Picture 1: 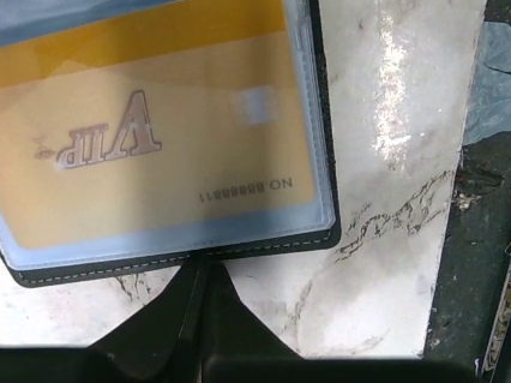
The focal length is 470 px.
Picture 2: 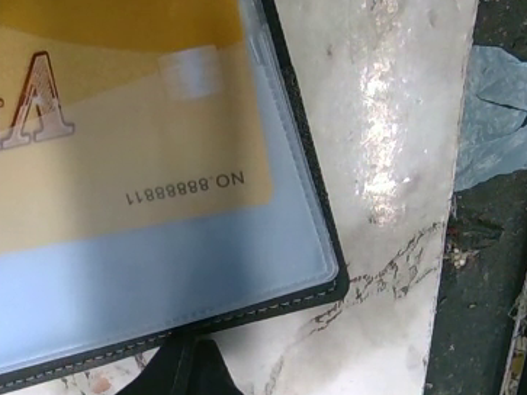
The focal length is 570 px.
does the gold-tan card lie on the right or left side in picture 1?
Left
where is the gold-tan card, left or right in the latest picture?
Left
